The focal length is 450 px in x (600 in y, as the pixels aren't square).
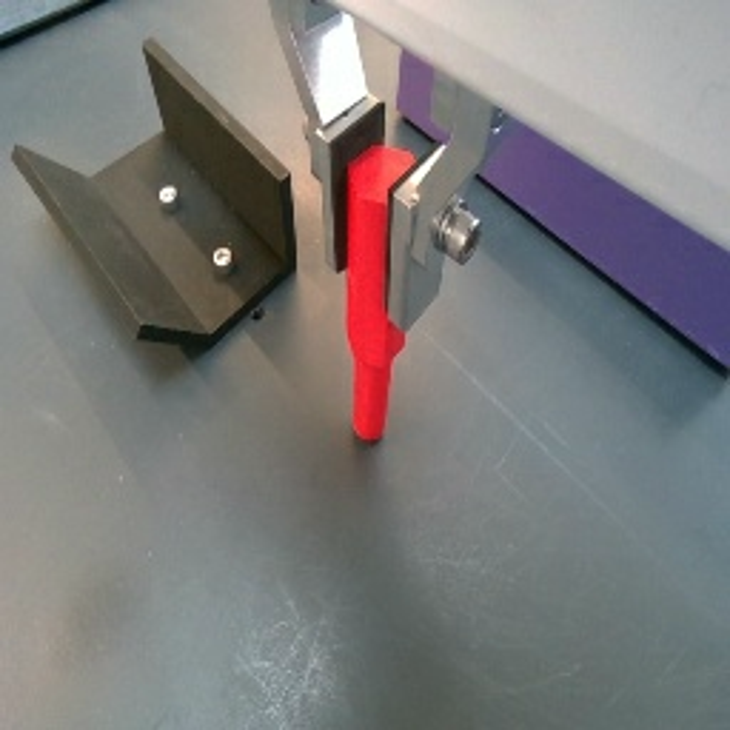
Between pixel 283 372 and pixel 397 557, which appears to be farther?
pixel 283 372

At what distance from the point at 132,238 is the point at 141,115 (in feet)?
0.316

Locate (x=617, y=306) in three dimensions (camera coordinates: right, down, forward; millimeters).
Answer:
(143, -24, 243)

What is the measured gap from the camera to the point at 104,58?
0.321m

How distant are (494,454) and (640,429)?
7.4 cm

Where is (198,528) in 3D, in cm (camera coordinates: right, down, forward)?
(-6.6, 5.2, 18.6)

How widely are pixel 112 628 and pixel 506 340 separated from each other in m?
0.201

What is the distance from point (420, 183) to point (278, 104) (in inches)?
8.90

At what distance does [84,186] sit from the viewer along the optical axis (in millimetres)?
243

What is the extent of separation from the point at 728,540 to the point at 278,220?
231 mm

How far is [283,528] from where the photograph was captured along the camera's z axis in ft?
0.613

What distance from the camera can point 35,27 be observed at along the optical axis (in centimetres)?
33.4

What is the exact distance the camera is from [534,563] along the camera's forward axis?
0.607 ft

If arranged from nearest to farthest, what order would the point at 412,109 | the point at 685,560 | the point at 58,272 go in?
the point at 685,560, the point at 58,272, the point at 412,109

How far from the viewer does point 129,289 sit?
7.69 inches

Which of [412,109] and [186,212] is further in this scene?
[412,109]

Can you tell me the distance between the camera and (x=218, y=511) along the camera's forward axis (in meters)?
0.189

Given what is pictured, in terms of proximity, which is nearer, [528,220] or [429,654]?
[429,654]

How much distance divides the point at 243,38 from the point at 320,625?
1.051 feet

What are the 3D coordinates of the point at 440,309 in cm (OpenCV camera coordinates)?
(4.5, -2.2, 23.8)

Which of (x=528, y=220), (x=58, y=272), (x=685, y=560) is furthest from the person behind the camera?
(x=528, y=220)

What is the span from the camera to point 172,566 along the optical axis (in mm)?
179

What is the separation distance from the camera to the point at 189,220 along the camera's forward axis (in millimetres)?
249
